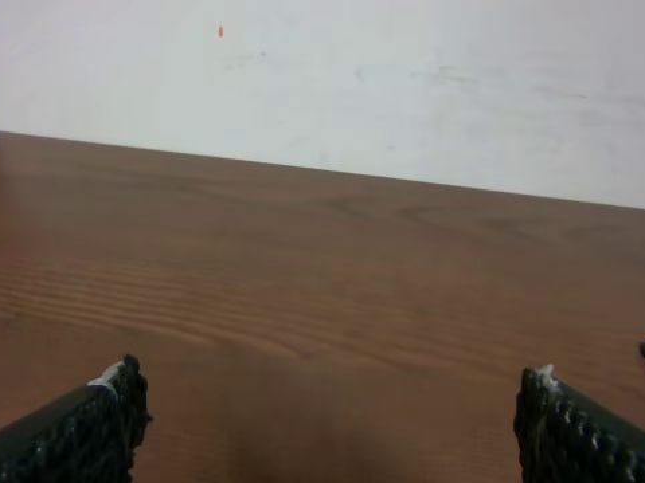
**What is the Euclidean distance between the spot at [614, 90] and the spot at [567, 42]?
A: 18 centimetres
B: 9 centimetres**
B

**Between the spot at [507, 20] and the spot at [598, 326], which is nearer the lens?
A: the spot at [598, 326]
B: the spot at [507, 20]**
A

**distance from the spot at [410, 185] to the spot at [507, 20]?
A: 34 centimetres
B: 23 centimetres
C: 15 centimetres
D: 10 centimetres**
B

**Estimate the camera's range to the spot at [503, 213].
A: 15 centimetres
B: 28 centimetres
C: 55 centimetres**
C

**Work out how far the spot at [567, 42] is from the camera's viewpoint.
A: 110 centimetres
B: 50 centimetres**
B

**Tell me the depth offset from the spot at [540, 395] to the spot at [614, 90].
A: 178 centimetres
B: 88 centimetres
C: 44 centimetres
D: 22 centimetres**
C

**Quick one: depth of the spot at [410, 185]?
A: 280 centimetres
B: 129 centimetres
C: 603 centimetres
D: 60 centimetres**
D

